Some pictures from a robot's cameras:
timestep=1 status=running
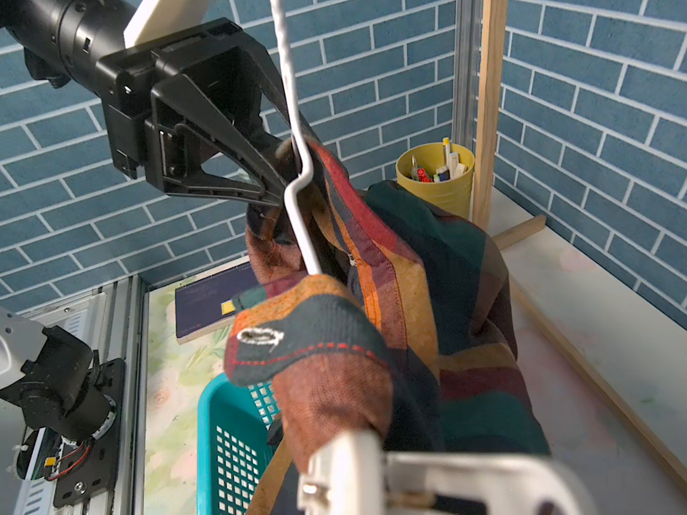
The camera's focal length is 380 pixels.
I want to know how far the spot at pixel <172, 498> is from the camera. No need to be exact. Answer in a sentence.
The distance from the camera to the spot at pixel <172, 498> is 431mm.
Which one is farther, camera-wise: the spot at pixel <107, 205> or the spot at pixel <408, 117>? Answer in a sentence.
Of the spot at pixel <107, 205> and the spot at pixel <408, 117>, the one with the larger depth is the spot at pixel <408, 117>.
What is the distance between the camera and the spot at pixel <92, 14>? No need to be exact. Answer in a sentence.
The distance between the lens and the spot at pixel <92, 14> is 220mm.
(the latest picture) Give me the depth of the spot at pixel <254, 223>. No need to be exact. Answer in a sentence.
By my estimate, the spot at pixel <254, 223> is 238mm from the camera.
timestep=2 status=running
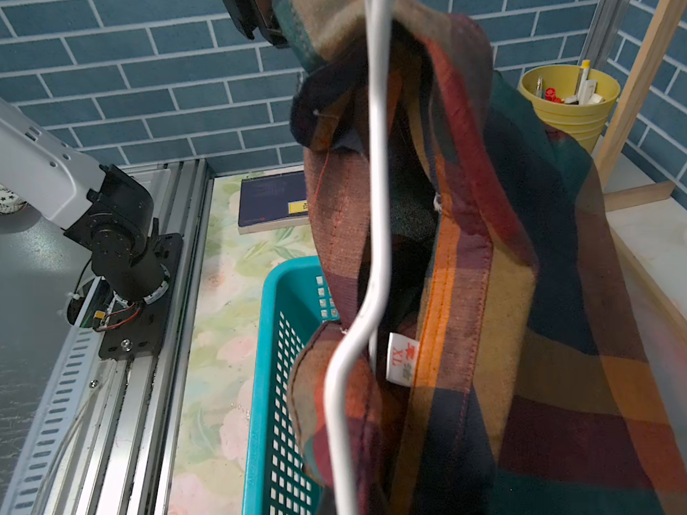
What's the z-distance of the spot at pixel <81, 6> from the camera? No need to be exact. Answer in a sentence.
The distance between the lens and the spot at pixel <81, 6> is 559mm.
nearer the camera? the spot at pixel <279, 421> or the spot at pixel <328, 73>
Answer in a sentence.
Comparing how far the spot at pixel <279, 421> and the spot at pixel <328, 73> are from the camera, the nearer is the spot at pixel <328, 73>.
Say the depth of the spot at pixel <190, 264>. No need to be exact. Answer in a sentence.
The camera sees the spot at pixel <190, 264> at a depth of 544mm.
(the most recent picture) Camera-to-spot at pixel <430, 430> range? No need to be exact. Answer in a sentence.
The spot at pixel <430, 430> has a depth from the camera of 111mm.
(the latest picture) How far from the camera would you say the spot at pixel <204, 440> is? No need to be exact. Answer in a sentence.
The depth at the spot at pixel <204, 440> is 374mm.
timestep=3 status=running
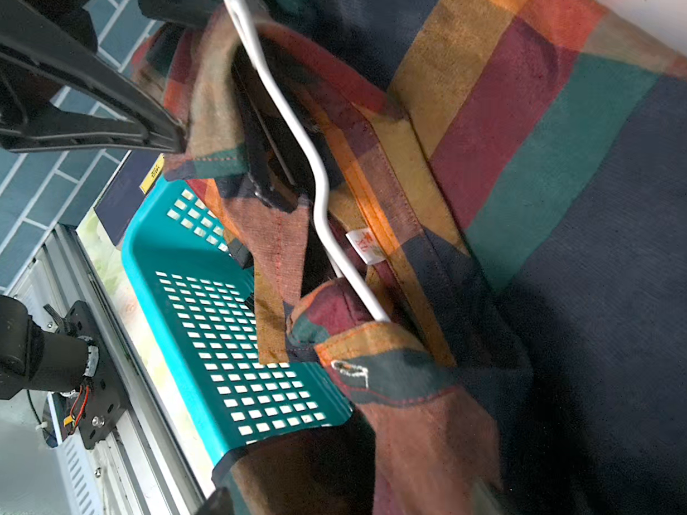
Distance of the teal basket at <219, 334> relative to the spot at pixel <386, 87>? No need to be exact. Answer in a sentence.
A string stretched from the spot at pixel <386, 87> to the teal basket at <219, 334> would measure 202mm.
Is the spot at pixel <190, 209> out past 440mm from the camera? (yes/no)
no
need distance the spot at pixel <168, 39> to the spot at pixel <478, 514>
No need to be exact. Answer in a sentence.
As the crow flies, the spot at pixel <168, 39> to the spot at pixel <478, 514> is 202mm.
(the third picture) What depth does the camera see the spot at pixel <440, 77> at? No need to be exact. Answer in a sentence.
The spot at pixel <440, 77> appears at a camera distance of 188mm.
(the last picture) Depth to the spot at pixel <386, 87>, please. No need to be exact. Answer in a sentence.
Seen from the camera, the spot at pixel <386, 87> lies at a depth of 200mm.
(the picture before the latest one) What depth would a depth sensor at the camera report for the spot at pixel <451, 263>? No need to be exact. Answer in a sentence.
By my estimate, the spot at pixel <451, 263> is 119mm from the camera.
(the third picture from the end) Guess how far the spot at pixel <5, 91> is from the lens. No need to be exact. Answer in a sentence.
The depth at the spot at pixel <5, 91> is 537mm.
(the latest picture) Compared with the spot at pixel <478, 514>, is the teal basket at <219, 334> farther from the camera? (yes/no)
yes
